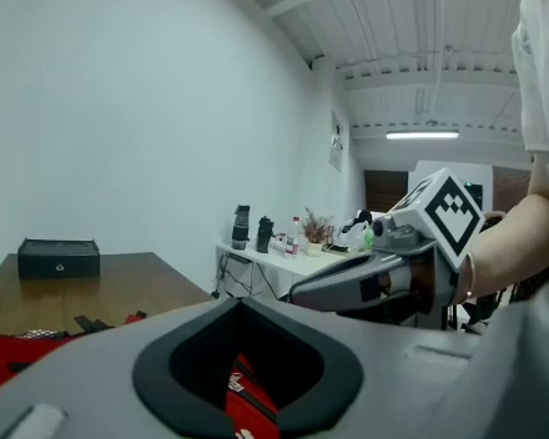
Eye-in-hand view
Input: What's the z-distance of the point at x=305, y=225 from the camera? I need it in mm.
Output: 1168 mm.
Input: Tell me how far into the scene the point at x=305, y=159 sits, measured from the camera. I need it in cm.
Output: 190 cm.
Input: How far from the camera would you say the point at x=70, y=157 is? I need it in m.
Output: 0.40 m.
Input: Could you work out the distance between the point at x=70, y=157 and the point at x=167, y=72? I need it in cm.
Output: 58 cm.
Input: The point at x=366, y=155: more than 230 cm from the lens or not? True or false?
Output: True.
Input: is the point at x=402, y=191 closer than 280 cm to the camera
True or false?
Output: False.
